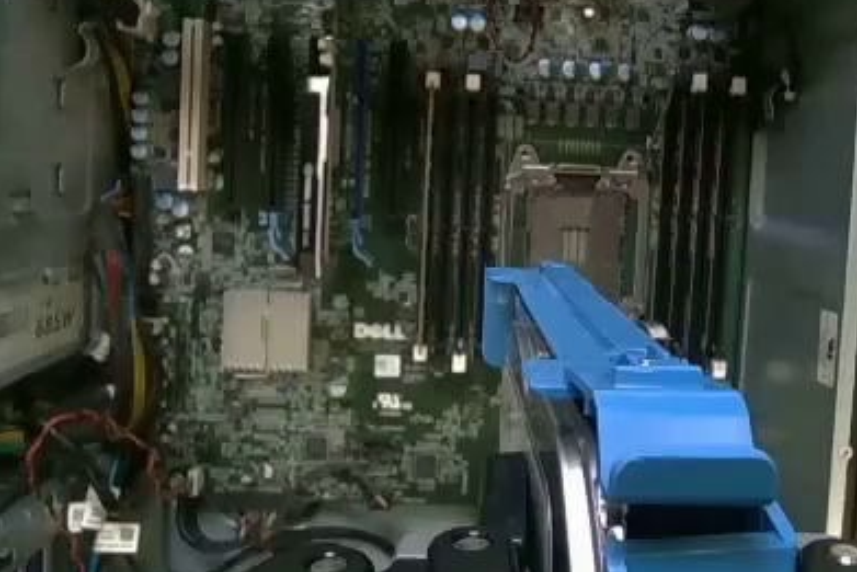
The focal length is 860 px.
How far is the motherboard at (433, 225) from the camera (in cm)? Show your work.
True size: about 31.2 cm
Edge pixels: (139, 225), (741, 225)
Apparent size = 741 - 139 = 602 px
Distance = focal length * true size / apparent size = 860 * 31.2 / 602 = 44.6 cm
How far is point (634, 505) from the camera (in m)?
0.104
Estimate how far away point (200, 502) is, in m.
0.456
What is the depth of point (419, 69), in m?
0.439
